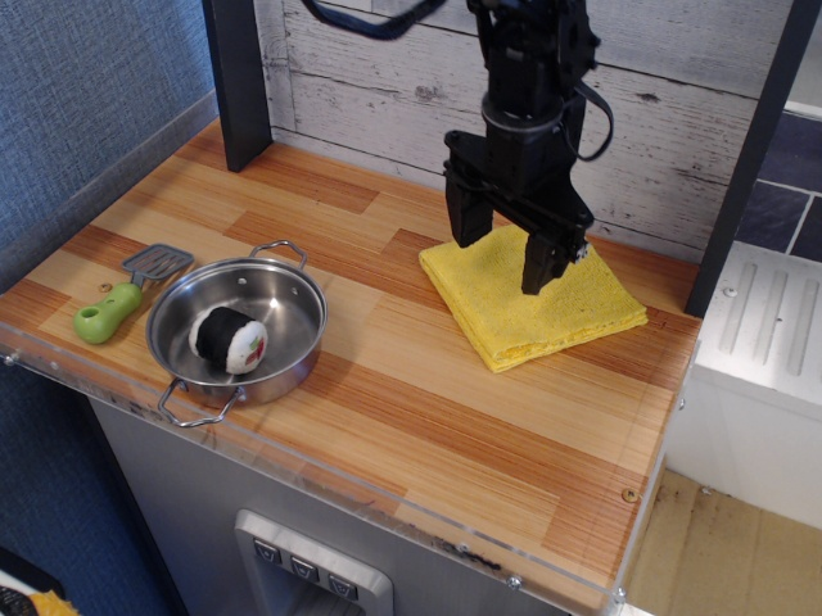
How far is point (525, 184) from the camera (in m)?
0.40
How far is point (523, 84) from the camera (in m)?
0.36
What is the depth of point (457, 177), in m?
0.44
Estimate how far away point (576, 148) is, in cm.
41.5
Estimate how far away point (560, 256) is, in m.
0.42
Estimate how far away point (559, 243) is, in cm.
40.7
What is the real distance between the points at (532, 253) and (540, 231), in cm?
1.3
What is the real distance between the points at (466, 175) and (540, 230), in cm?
5.6
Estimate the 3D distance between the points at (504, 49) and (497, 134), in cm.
4.9
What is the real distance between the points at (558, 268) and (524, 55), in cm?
13.8
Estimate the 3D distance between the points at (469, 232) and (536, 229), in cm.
5.8
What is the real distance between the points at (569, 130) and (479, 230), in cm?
9.6
